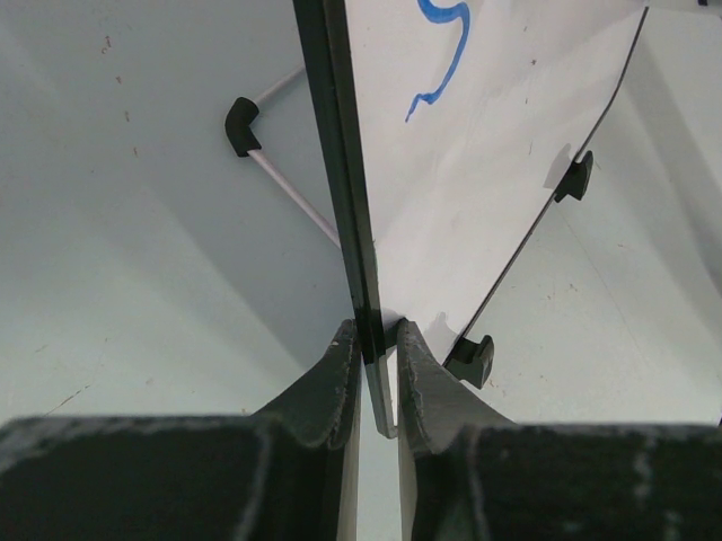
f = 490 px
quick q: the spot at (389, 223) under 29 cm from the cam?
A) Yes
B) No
A
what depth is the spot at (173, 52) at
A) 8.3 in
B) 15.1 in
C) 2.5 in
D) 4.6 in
A
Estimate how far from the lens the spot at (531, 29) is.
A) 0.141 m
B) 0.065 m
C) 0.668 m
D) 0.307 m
A
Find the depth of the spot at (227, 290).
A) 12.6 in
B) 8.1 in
B
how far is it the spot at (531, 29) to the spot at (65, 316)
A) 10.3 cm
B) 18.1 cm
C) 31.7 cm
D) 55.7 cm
B
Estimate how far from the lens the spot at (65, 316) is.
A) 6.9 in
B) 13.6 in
A
